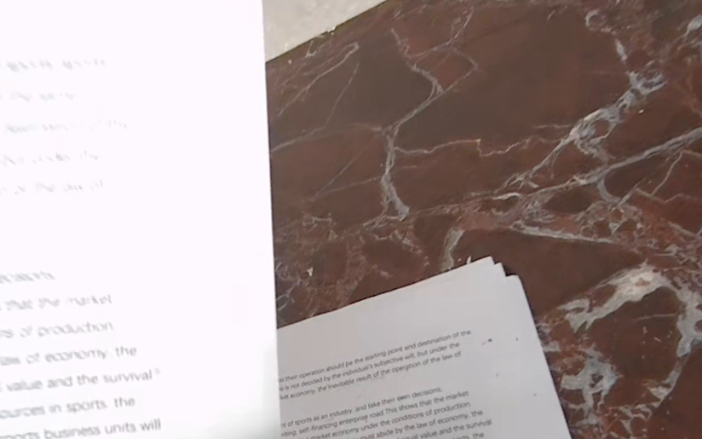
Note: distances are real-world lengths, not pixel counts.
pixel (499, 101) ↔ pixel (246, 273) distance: 0.321 m.
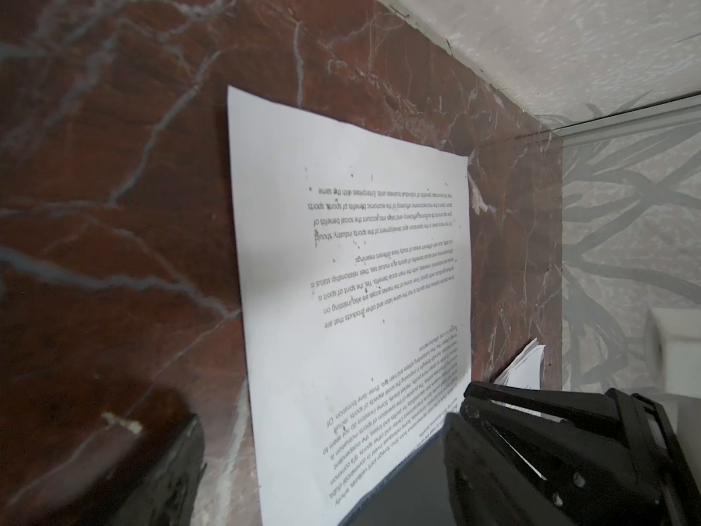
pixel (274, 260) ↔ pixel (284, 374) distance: 0.044 m.
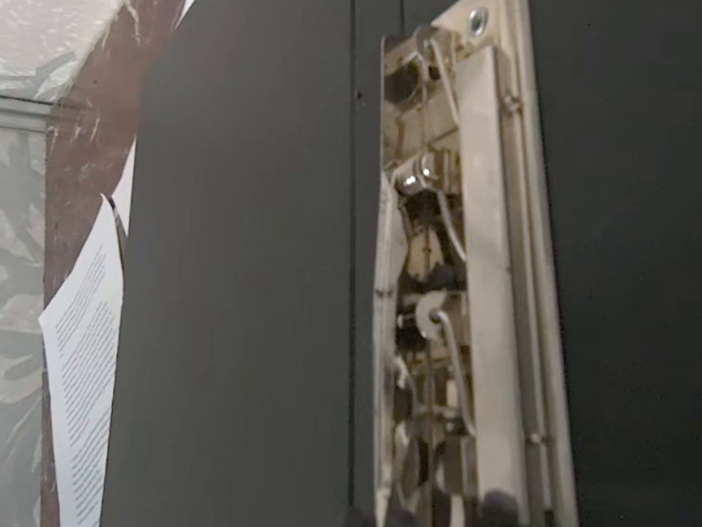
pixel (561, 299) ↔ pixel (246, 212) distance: 0.116 m.
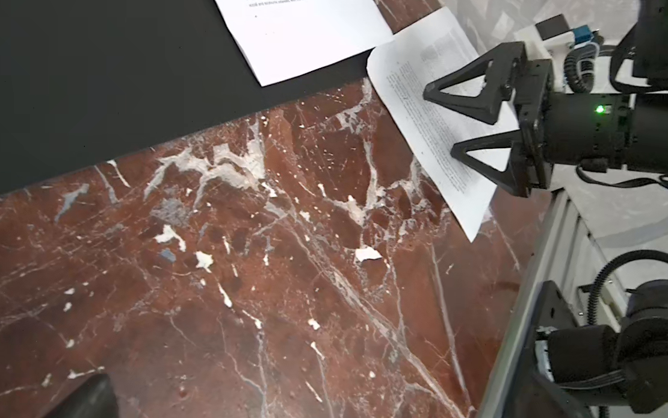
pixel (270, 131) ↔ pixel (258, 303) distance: 0.113 m.
